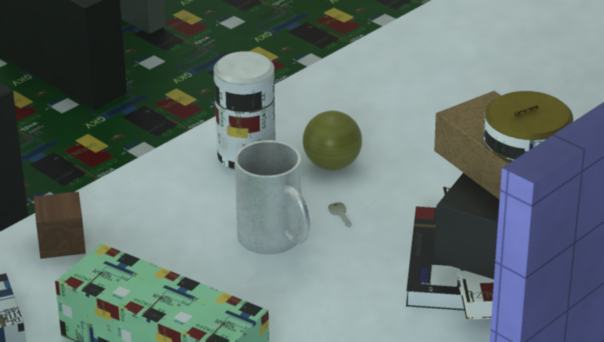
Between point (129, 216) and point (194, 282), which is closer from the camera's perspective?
point (194, 282)

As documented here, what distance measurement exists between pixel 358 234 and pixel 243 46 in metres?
2.233

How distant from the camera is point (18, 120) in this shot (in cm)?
374.6

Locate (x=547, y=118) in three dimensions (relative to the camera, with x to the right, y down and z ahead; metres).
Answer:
(0.235, -0.050, 1.632)

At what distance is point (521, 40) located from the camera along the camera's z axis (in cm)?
214.1

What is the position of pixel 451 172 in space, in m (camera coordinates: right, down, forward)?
(0.168, 0.001, 1.902)

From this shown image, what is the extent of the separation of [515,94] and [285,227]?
280mm

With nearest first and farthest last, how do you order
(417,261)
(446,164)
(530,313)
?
1. (530,313)
2. (417,261)
3. (446,164)

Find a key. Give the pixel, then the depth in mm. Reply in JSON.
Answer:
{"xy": [340, 211], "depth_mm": 1835}

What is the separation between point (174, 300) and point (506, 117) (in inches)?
14.26

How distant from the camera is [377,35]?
2156 millimetres

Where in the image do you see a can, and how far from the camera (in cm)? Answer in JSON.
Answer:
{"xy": [243, 102], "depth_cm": 184.8}

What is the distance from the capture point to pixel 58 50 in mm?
3774

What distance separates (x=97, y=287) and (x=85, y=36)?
2106 millimetres

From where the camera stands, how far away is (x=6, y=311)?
1.661 meters

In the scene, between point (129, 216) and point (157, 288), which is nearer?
point (157, 288)

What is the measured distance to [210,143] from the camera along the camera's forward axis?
1.953 meters

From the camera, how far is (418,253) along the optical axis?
5.725 ft

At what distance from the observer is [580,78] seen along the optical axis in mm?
2066
